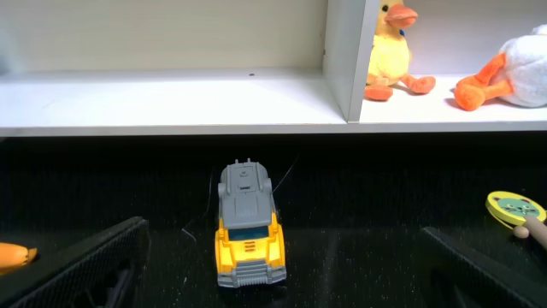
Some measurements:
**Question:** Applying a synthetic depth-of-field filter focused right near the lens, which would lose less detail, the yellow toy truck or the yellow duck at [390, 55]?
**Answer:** the yellow toy truck

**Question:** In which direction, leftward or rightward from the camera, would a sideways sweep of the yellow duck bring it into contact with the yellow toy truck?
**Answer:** leftward

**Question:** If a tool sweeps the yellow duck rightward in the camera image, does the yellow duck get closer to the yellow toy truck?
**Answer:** no

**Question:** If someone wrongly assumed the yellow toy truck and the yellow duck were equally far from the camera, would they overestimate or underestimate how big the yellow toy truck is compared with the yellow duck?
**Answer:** overestimate

